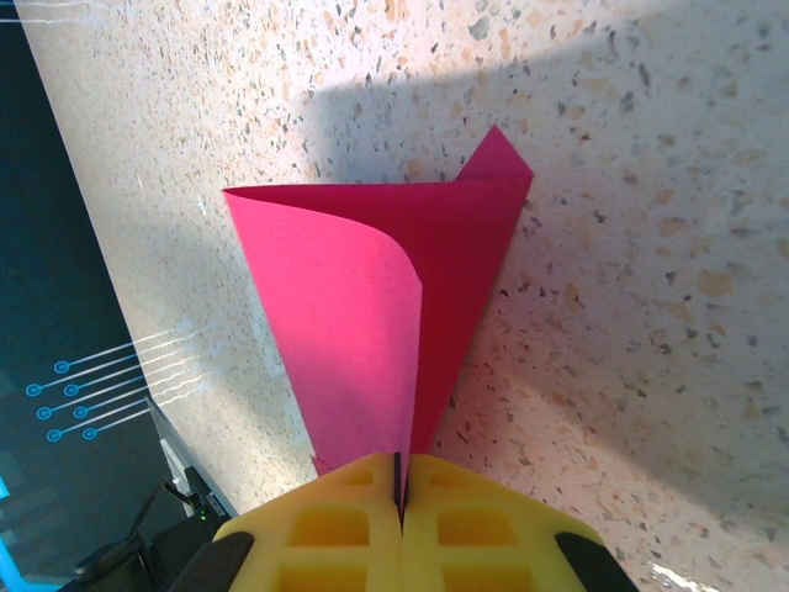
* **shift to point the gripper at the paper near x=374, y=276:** 0.3 in left and 1.1 in up.
